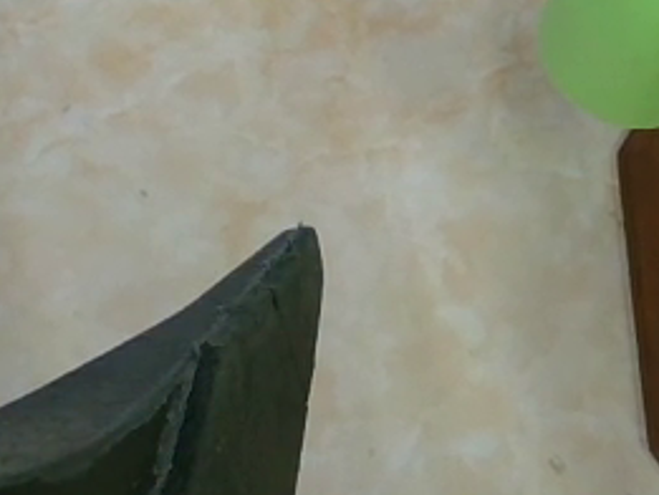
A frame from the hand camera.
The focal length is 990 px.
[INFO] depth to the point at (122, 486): 7.9 cm
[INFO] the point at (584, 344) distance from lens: 45.9 cm
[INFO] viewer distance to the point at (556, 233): 47.7 cm
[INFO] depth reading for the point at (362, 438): 44.8 cm
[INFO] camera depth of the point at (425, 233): 47.7 cm
